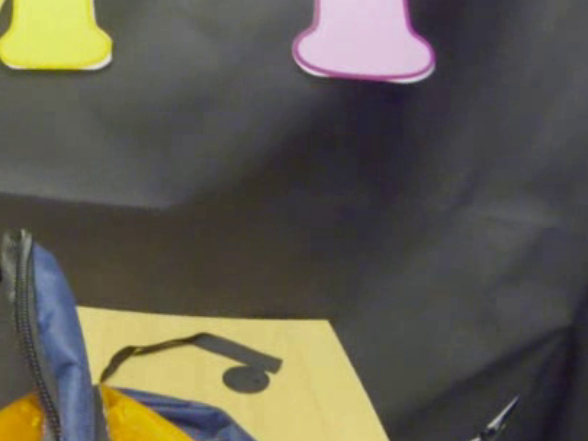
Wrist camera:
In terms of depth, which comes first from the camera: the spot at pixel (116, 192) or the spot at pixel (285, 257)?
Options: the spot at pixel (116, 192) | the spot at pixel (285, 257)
the spot at pixel (116, 192)
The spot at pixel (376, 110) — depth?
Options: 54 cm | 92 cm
54 cm
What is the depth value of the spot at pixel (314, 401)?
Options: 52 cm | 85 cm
52 cm
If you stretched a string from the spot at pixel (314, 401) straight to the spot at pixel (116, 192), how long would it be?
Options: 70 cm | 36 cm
36 cm
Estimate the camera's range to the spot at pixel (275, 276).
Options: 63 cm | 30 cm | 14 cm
63 cm
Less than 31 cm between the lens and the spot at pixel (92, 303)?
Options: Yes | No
No
